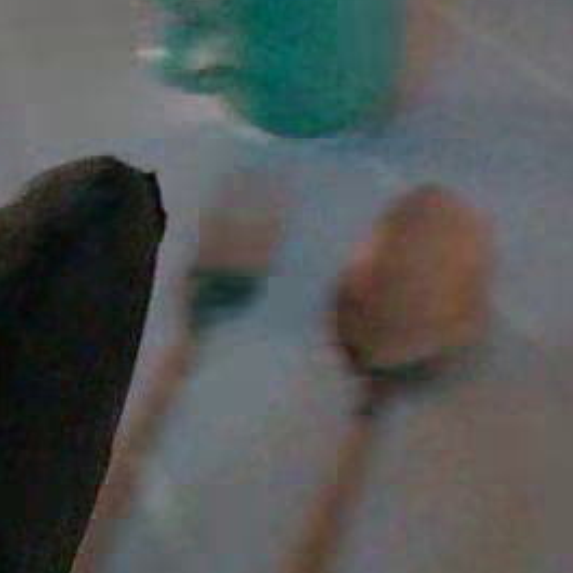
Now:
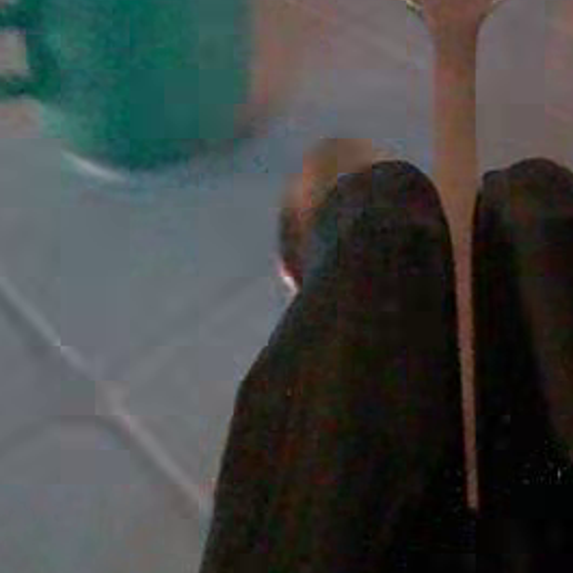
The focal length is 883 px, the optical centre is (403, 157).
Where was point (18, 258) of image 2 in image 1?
hidden
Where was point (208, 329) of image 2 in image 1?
[255, 363]
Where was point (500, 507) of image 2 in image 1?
on the gripper
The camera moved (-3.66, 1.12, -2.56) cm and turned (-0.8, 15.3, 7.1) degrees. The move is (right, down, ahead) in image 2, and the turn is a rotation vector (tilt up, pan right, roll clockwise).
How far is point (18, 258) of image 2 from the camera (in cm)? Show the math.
Same point in image 1: hidden, so can't triangulate
Depth ≈ 24.9 cm
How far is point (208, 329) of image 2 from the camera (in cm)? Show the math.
Same point in image 1: (255, 363)
Lens distortion: small
With the camera's turn undone = (255, 363) rotated by (0.8, -15.3, -7.1) degrees = (26, 400)
Disparity in x = 26 - 208 = -182 px
Pixels from centre = 26 - 403 = -377 px
Depth = (focal length · move right - pixels from centre · move ahead) / disparity = (883 · (-3.66) - (-377) · (-2.56)) / (-182) = (-3231.78 - 965.12) / (-182) = -4196.9 / (-182) = 23.1 cm
